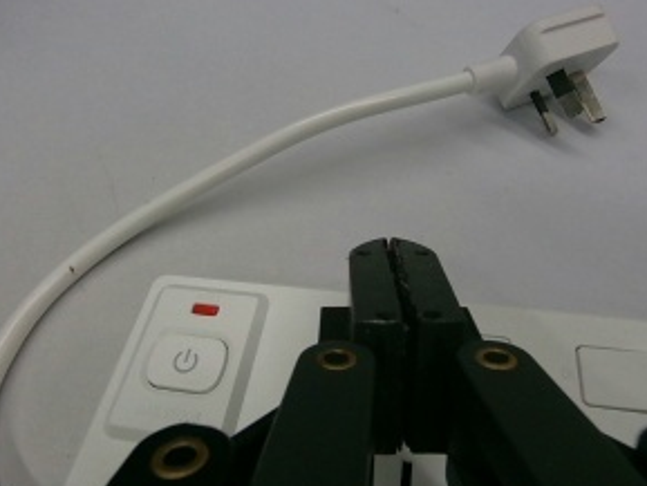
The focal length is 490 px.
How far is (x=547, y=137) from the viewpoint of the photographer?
0.180m

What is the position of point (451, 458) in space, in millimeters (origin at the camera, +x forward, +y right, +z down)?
(74, 20, 33)

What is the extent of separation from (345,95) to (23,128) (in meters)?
0.139

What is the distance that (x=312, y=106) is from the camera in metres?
0.204

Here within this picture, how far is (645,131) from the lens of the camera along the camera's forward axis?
0.579 feet

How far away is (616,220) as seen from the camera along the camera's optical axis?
0.154m

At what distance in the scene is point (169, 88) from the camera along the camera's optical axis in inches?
8.72

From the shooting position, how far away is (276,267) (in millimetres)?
157

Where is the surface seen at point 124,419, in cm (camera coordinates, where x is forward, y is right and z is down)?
(10.6, -4.3, 3.8)

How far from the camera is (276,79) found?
0.713ft

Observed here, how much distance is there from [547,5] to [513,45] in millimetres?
90

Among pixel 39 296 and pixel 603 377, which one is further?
pixel 39 296

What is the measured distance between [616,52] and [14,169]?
0.256 metres

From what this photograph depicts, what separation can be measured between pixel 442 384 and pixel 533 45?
0.442ft

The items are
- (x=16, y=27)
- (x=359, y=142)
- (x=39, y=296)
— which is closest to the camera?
(x=39, y=296)

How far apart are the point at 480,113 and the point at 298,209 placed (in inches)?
3.30

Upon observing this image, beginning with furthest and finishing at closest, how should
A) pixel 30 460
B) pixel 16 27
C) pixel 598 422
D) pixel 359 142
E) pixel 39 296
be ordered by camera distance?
pixel 16 27 → pixel 359 142 → pixel 39 296 → pixel 30 460 → pixel 598 422

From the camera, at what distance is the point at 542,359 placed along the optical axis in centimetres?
10.5

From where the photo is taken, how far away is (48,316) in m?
0.155

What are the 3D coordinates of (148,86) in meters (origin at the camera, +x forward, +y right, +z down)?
(0.224, -0.079, -0.071)

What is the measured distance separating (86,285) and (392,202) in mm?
105

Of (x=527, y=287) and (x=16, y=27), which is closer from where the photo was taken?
(x=527, y=287)

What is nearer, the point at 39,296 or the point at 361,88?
the point at 39,296
